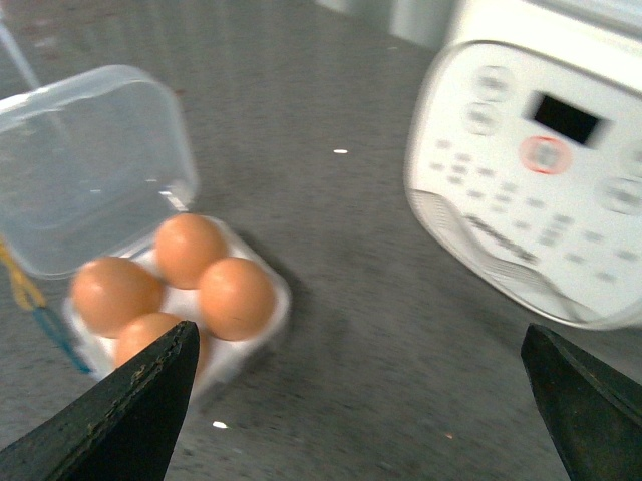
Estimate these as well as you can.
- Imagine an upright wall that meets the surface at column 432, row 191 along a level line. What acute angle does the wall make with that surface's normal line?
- 89 degrees.
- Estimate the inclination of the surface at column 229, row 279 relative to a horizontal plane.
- 15 degrees.
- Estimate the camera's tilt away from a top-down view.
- 40 degrees.
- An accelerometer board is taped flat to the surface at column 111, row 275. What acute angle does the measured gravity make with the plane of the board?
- 68 degrees.
